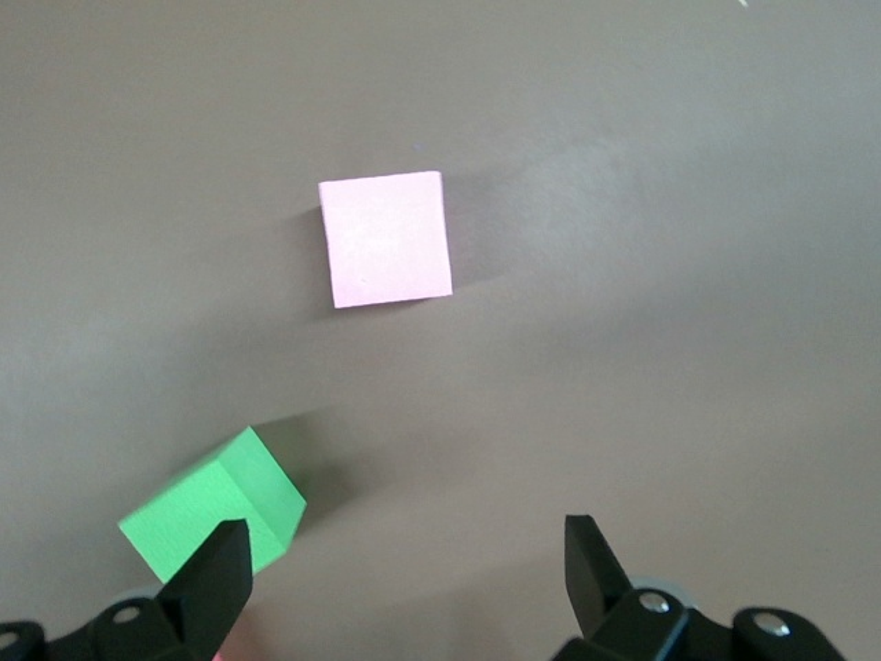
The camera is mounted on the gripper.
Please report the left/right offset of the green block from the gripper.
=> left 10.4 cm
